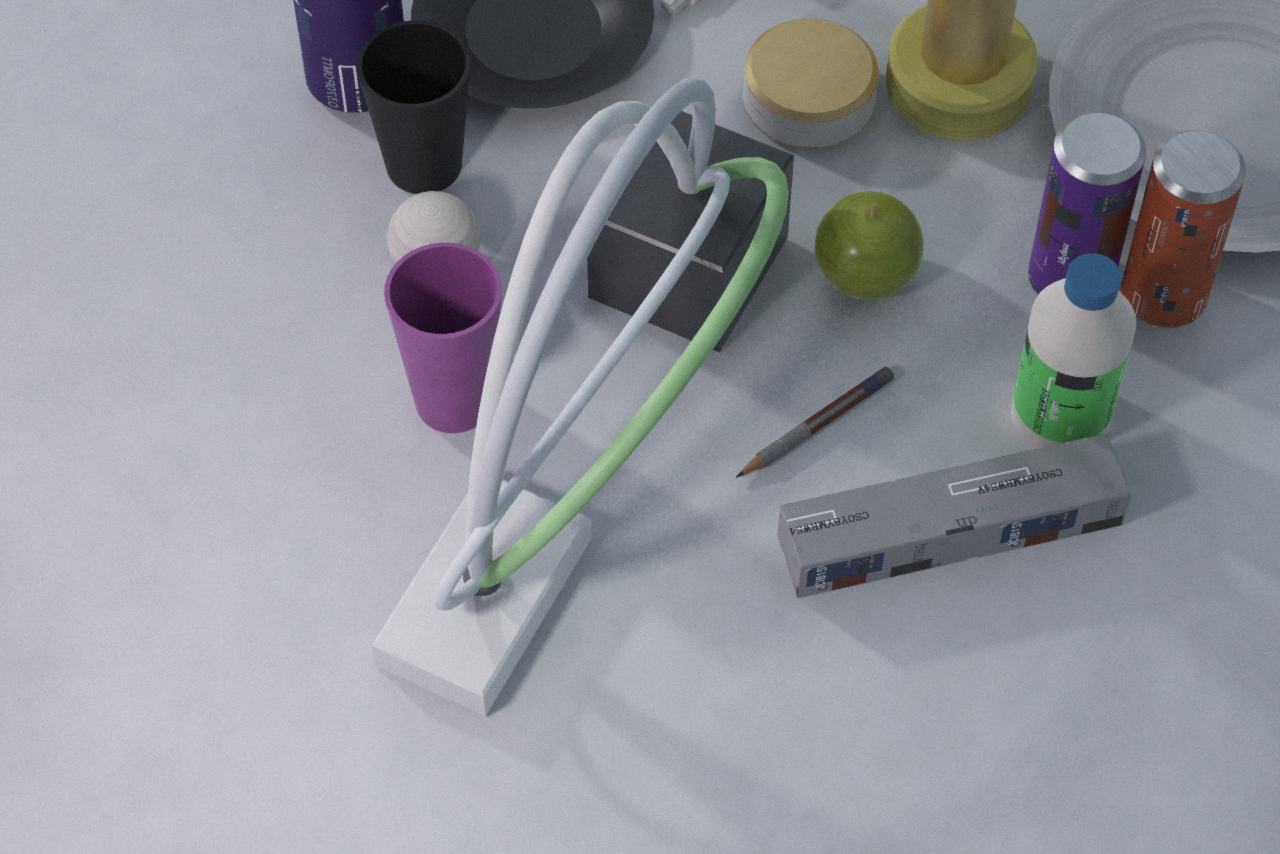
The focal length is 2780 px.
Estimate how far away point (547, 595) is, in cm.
156.9
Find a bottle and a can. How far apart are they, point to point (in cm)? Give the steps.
Bottle: at (1074, 355), depth: about 155.9 cm
Can: at (1182, 227), depth: about 160.3 cm
Gap in the image plane: about 10.2 cm
Depth gap = 160.3 - 155.9 = 4.4 cm
Total distance = sqrt(gap in the image plane^2 + depth gap^2) = sqrt(10.2^2 + 4.4^2) = 11.1 cm
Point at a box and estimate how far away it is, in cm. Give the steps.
Pixel: (952, 515)
Opposite edges: (783, 552), (1123, 476)
Apparent span = sqrt((1123 - 783)^2 + (552 - 476)^2) = 348 px
Physical span: about 20.1 cm
Distance from the camera = focal length * physical span / apparent span = 2780 * 20.1 / 348 = 160.6 cm
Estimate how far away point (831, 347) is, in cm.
168.5
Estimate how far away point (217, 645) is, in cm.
157.4
